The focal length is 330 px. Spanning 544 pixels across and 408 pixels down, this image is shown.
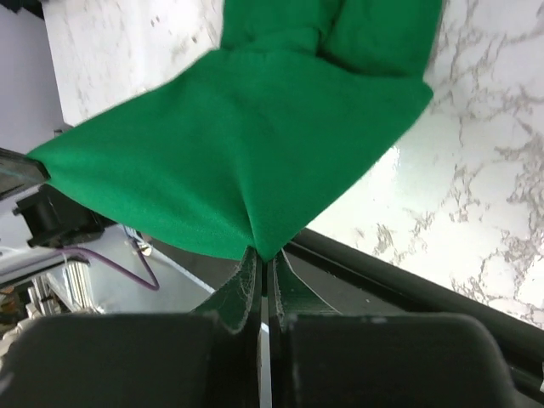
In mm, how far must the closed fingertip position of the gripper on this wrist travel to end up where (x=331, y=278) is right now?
199

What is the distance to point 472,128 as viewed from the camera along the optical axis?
8.59 inches

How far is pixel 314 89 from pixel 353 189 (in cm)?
10.0

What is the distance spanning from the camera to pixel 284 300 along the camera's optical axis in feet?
0.278

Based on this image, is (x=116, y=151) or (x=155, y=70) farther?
(x=155, y=70)

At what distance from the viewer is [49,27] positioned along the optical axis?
578mm

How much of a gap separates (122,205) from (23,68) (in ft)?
2.088

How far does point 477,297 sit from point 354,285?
10.3 centimetres

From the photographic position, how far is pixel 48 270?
72.5cm

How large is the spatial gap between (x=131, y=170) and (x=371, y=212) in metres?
0.193

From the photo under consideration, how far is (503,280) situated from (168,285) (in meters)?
0.473

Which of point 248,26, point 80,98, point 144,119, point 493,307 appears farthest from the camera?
point 80,98

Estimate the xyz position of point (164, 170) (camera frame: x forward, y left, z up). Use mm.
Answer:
(177, 56, 18)

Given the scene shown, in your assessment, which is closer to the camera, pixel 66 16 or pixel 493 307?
pixel 493 307

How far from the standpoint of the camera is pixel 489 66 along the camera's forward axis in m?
0.203

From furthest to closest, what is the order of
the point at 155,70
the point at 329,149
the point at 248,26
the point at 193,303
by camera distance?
the point at 193,303 → the point at 155,70 → the point at 248,26 → the point at 329,149

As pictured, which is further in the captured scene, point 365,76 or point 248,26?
point 248,26

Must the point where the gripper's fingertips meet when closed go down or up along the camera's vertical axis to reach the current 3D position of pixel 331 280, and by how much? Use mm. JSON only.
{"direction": "down", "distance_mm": 54}

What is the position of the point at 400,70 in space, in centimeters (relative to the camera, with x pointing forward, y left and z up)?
(22.6, -8.9, 9.2)

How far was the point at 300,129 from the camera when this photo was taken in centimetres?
20.2

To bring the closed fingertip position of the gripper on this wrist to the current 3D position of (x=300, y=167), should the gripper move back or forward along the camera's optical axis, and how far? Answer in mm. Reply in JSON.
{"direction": "forward", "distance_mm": 29}

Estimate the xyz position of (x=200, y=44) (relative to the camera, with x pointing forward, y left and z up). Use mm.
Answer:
(355, 76, 172)

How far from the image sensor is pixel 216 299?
8.6 centimetres

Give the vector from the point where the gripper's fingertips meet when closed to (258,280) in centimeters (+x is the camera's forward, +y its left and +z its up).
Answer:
(-4.7, 0.2, -0.2)

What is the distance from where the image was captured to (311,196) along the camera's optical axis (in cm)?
16.5

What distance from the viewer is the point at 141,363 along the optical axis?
31mm

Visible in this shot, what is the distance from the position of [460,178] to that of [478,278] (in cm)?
7.6
